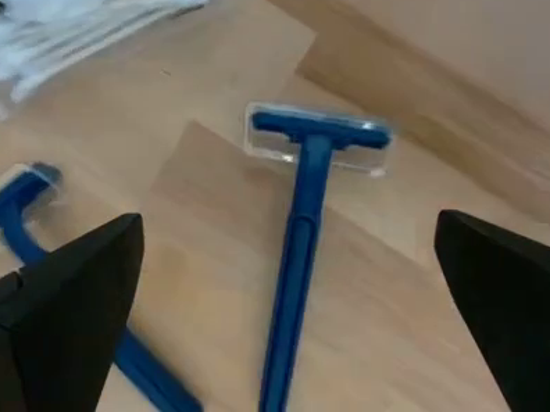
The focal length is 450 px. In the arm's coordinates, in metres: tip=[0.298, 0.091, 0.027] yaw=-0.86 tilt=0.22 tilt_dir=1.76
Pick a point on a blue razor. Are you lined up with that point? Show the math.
Blue razor: at (325, 133)
Going straight down, the gripper lands at: (312, 193)
Gap right in the image ≈ 0.003 m
Gap up in the image ≈ 0.019 m
Image right, in the arm's axes = (cos(yaw), sin(yaw)) = (cos(-0.86), sin(-0.86)) = (0.652, -0.758)
Image up, in the arm's axes = (-sin(yaw), cos(yaw)) = (0.758, 0.652)
Move = gap right * image right + gap up * image up = 0.003 * (0.652, -0.758) + 0.019 * (0.758, 0.652) = (0.016, 0.010) m
Target = tip + move = (0.298, 0.091) + (0.016, 0.010) = (0.314, 0.101) m
Distance to move = sqrt(0.016^2 + 0.010^2) = 0.019 m
Lined up (within 0.02 m)? 0.019 < 0.02, so yes
